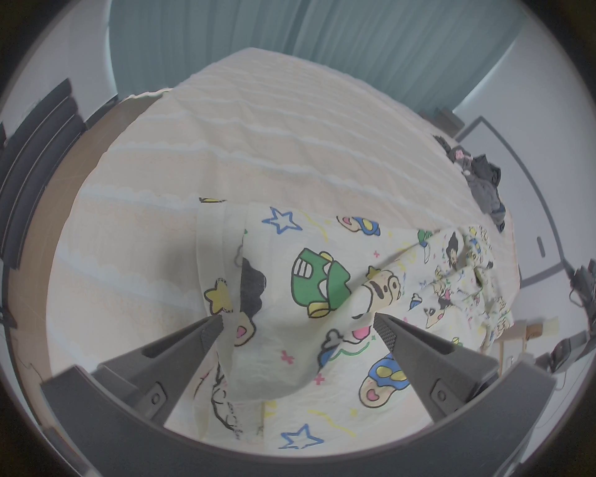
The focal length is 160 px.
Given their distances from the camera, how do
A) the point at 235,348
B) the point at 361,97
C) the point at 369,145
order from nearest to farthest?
the point at 235,348 < the point at 369,145 < the point at 361,97

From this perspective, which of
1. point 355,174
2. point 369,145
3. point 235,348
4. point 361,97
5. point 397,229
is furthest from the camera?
point 361,97

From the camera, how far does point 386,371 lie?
9.8 centimetres

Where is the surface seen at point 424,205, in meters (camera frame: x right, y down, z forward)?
(0.233, -0.062, 0.245)

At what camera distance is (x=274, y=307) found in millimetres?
95

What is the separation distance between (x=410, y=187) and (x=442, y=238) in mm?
111

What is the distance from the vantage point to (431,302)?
13.1 cm

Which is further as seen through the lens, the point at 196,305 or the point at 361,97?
the point at 361,97

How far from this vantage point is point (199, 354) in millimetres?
63

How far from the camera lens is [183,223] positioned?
11.8 cm

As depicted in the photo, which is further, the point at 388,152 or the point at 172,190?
the point at 388,152

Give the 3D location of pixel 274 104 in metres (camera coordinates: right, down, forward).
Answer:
(-0.043, -0.250, 0.245)

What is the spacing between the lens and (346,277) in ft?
0.393

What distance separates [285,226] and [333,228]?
45 millimetres

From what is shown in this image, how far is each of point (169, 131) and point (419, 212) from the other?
0.399 metres

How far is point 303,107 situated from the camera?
0.881 ft

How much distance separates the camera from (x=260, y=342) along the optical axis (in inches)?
3.52

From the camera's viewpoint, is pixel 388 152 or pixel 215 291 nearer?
pixel 215 291

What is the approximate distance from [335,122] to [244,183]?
9.76 inches

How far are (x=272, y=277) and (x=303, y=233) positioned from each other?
0.129ft

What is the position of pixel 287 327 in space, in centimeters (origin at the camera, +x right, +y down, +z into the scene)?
(-0.6, 5.7, 9.5)

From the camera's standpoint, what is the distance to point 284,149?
0.192 meters

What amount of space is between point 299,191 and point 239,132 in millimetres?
125
